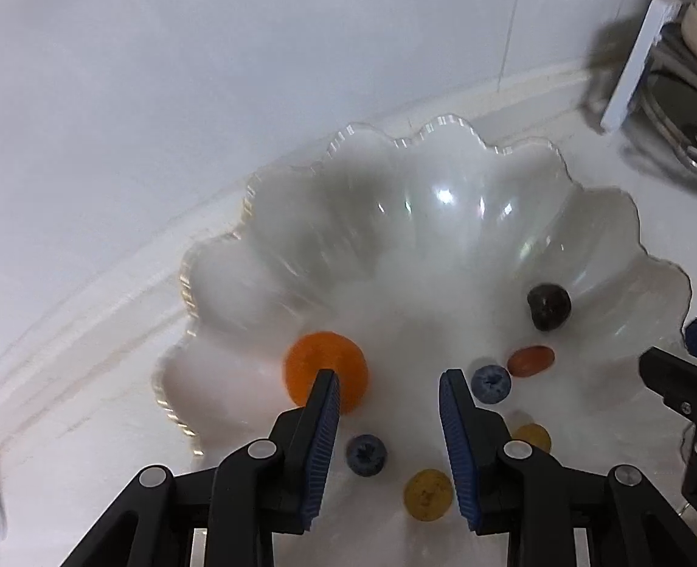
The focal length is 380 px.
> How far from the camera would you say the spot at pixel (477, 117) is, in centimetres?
Estimated at 27 cm.
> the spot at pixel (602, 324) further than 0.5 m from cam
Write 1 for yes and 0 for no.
0
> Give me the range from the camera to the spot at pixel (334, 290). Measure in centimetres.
About 24 cm.
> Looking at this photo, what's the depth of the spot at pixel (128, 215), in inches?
Roughly 7 in.
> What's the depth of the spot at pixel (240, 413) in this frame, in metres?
About 0.19 m from the camera.
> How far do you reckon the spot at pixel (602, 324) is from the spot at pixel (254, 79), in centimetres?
Roughly 25 cm.
